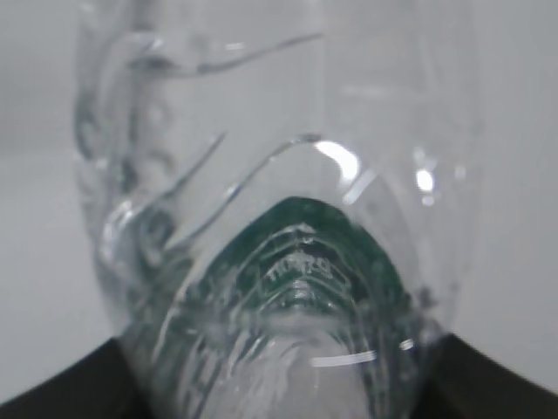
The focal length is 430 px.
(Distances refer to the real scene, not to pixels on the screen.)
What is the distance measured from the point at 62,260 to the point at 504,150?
0.379 meters

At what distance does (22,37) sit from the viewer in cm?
29.3

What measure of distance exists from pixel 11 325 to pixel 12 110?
175 millimetres

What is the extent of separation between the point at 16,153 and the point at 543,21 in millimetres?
414

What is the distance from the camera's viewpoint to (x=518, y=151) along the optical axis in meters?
0.334

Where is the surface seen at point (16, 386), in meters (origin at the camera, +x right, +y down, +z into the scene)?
(-0.228, 0.166, 0.370)

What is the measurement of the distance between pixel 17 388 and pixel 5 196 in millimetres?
177

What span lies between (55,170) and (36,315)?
12.7cm

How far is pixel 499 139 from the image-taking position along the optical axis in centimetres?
34.0

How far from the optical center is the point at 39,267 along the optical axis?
0.361 meters

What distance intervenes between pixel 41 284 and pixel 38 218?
0.060 meters

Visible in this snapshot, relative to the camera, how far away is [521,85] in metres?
0.340

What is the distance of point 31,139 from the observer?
0.323 meters

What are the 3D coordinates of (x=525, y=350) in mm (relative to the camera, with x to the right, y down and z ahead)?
(178, 114, 314)

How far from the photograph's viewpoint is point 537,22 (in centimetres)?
34.1

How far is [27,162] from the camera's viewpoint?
12.79 inches

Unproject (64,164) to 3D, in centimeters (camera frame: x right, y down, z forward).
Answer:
(-17.8, -2.4, 35.5)

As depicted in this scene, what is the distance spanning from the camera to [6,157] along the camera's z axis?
1.012 feet
